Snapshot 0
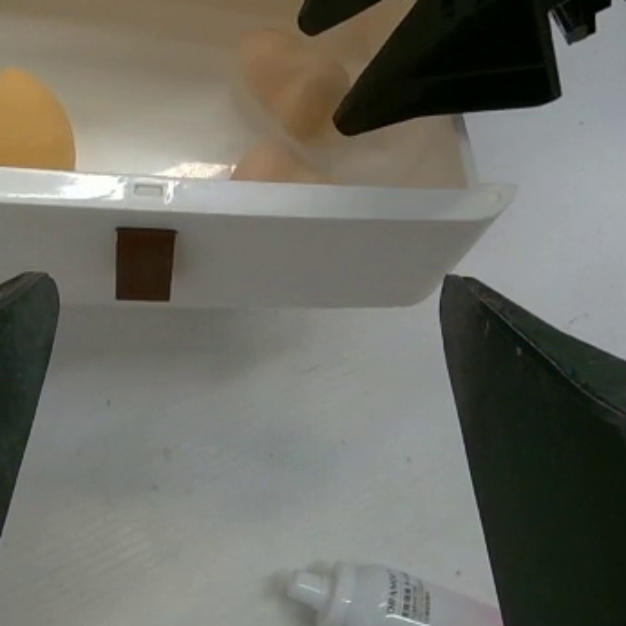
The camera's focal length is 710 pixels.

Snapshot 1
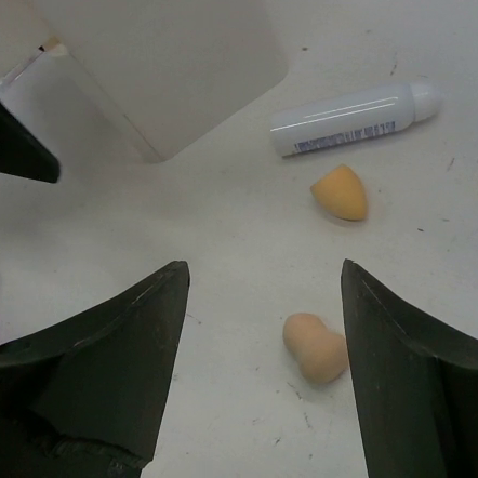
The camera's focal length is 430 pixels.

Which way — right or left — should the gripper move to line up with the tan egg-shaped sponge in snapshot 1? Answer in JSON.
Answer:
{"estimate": "right"}
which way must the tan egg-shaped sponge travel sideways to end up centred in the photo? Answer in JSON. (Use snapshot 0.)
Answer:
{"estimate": "right"}
